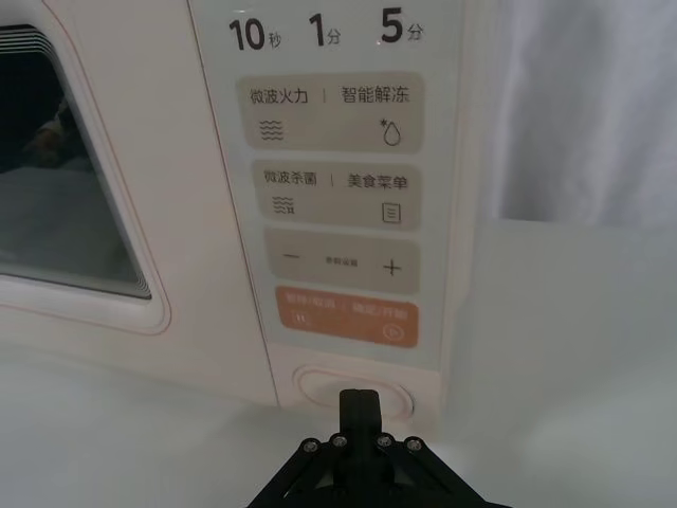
the button @ (326, 386) → point (271, 459) length = 0.054 meters
relative depth point (656, 159) wrt the button @ (326, 386) = 0.205 meters
point (271, 459) observed depth = 0.210 meters
